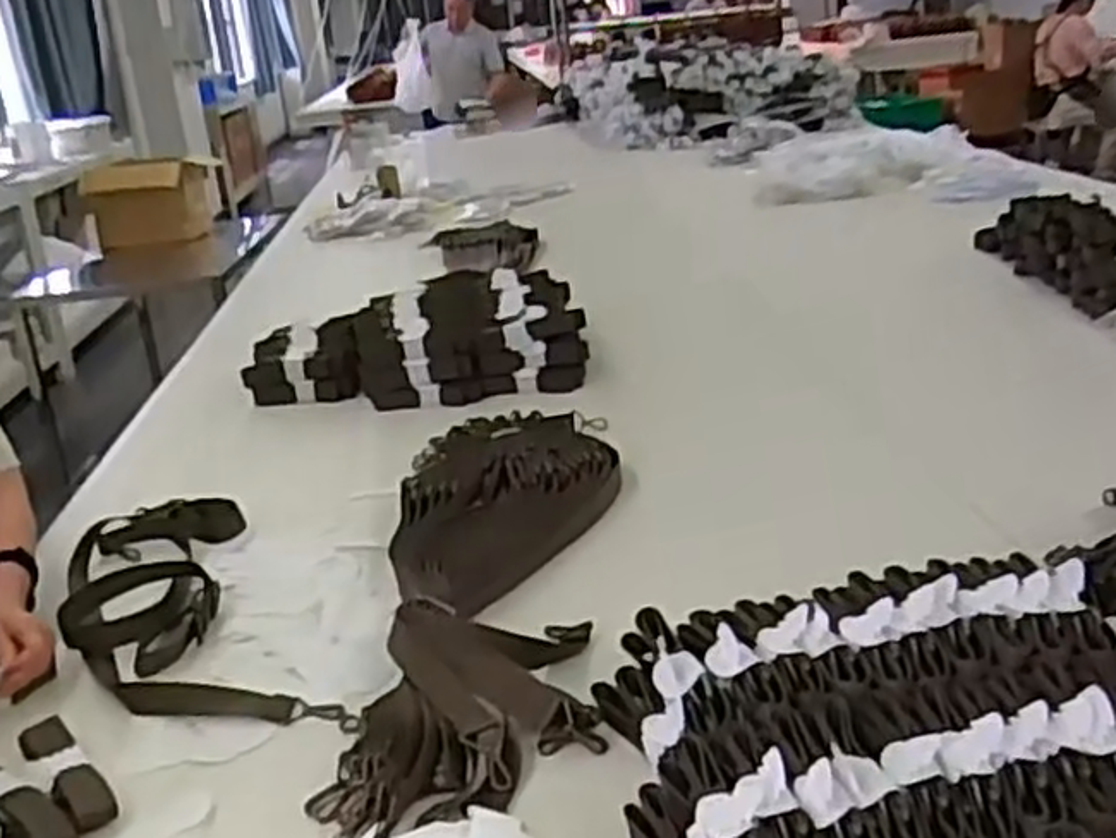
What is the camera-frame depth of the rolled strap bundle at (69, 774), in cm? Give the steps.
Opposite edges: (32, 725), (106, 826)
Physical span parallel to the image plane ≈ 11.8 cm
Apparent span = √((106 - 32)² + (826 - 725)²) = 125 px
Focal length ≈ 1150 px
Distance = focal length · physical span / apparent span = 1150 · 11.8 / 125 = 108.6 cm
